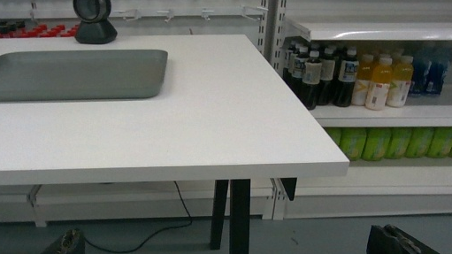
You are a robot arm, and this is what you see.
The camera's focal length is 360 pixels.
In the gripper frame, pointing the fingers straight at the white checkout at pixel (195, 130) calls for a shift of 1 centimetre left and 13 centimetres down.
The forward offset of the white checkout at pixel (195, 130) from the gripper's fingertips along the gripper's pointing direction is 34 centimetres.
